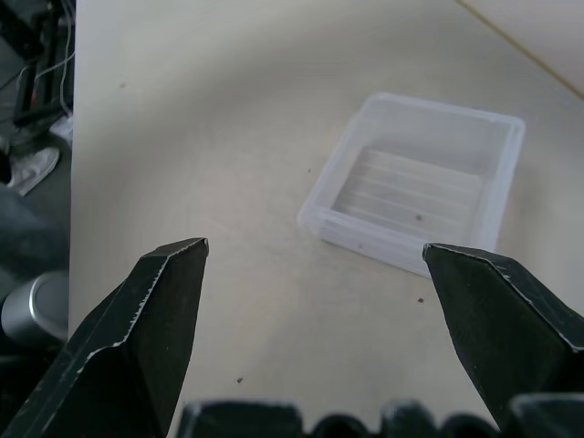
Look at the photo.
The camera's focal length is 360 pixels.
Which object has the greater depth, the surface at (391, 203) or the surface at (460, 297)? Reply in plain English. The surface at (391, 203), by depth.
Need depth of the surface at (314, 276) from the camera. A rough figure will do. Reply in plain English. It's roughly 21 centimetres from the lens.
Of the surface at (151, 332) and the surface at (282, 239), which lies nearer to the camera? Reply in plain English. The surface at (151, 332) is nearer the lens.
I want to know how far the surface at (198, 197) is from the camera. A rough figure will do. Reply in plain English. 26 centimetres from the camera.
